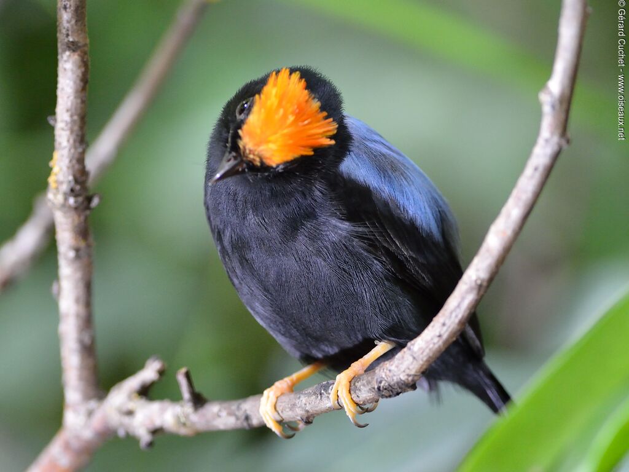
Q: The bird width? In centimeters, please. Round it.
A: Approx. 5 centimetres
Q: How far is the bird from me, looking through this camera? In centimeters, please. Round it.
A: Approx. 21 centimetres
